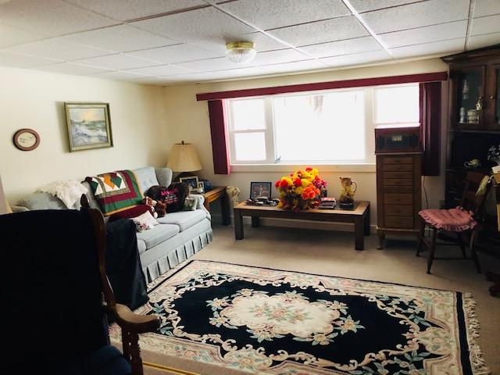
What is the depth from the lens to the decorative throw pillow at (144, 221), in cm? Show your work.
Edges: (136, 227), (156, 217)
Real span parallel to the image plane ≈ 23.0 cm
Span in the image = √((156 − 136)² + (227 − 217)²) = 22 px
Focal length ≈ 380 px
Distance = focal length × real span / span in the image = 380 × 23.0 / 22 = 397.3 cm
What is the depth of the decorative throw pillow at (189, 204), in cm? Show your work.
Edges: (183, 203), (197, 203)
Real span parallel to the image plane ≈ 16.3 cm
Span in the image = 197 − 183 = 14 px
Distance = focal length × real span / span in the image = 380 × 16.3 / 14 = 442.4 cm
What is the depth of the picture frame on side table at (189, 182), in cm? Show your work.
Edges: (179, 181), (198, 181)
Real span parallel to the image plane ≈ 27.3 cm
Span in the image = 198 − 179 = 19 px
Distance = focal length × real span / span in the image = 380 × 27.3 / 19 = 546.0 cm
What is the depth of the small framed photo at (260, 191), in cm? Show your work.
Edges: (250, 190), (271, 190)
Real span parallel to the image plane ≈ 29.4 cm
Span in the image = 271 − 250 = 21 px
Distance = focal length × real span / span in the image = 380 × 29.4 / 21 = 532.0 cm
